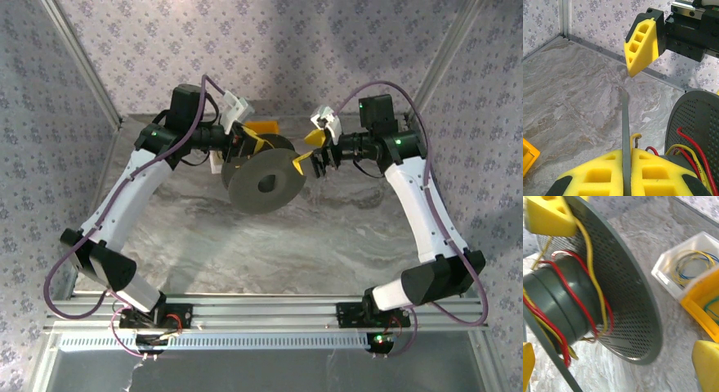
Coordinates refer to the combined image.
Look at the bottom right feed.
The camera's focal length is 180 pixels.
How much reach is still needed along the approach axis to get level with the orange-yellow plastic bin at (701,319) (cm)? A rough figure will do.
25 cm

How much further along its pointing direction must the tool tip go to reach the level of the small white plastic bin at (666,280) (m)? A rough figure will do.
0.36 m

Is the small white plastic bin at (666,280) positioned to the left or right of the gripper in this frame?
Right

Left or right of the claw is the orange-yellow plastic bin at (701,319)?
Right

